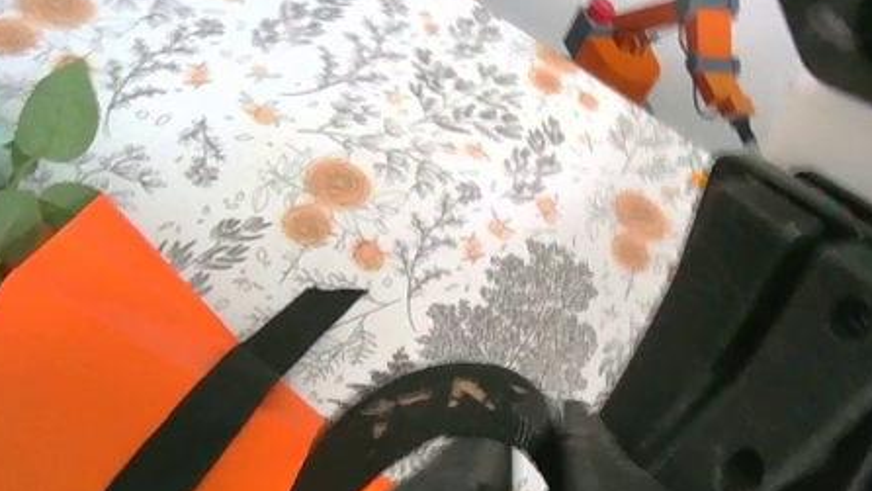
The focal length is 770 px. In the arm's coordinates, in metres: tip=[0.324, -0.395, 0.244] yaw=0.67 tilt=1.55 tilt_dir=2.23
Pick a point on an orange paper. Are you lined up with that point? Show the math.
Orange paper: at (90, 343)
Spot straight below the gripper: (534, 410)
Gap right in the image ≈ -0.127 m
Gap up in the image ≈ 0.101 m
Image right, in the arm's axes = (cos(yaw), sin(yaw)) = (cos(0.67), sin(0.67)) = (0.784, 0.621)
Image up, in the arm's axes = (-sin(yaw), cos(yaw)) = (-0.621, 0.784)
Move = gap right × image right + gap up × image up = -0.127 × (0.784, 0.621) + 0.101 × (-0.621, 0.784) = (-0.162, 0.000) m
New position = tip + move = (0.324, -0.395) + (-0.162, 0.000) = (0.162, -0.395) m
Distance to move = √((-0.162)² + 0.000²) = 0.162 m
Lined up (within 0.02 m)? 0.162 ≥ 0.02, so no
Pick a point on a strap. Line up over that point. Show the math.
Strap: at (173, 460)
Spot straight below the gripper: (534, 410)
Gap right in the image ≈ -0.083 m
Gap up in the image ≈ 0.058 m (as if seen from straight overhead; perspective puts the point's pixel below the landing spot)
Image right, in the arm's axes = (cos(yaw), sin(yaw)) = (cos(0.67), sin(0.67)) = (0.784, 0.621)
Image up, in the arm's axes = (-sin(yaw), cos(yaw)) = (-0.621, 0.784)
Move = gap right × image right + gap up × image up = -0.083 × (0.784, 0.621) + 0.058 × (-0.621, 0.784) = (-0.101, -0.006) m
New position = tip + move = (0.324, -0.395) + (-0.101, -0.006) = (0.223, -0.401) m
Distance to move = √((-0.101)² + (-0.006)²) = 0.101 m
Lined up already (within 0.02 m)? 0.101 ≥ 0.02, so no
